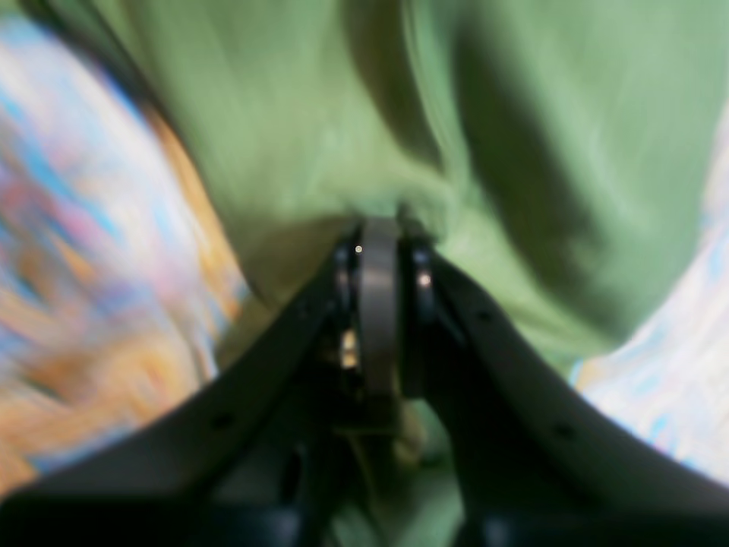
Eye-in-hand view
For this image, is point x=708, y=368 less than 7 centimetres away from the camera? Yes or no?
No
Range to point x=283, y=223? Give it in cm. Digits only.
13.7
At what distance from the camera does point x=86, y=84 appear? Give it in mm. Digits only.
152
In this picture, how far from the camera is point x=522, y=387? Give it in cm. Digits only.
6.2
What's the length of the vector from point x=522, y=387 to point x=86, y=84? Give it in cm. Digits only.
17.3
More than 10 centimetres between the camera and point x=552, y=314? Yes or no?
Yes
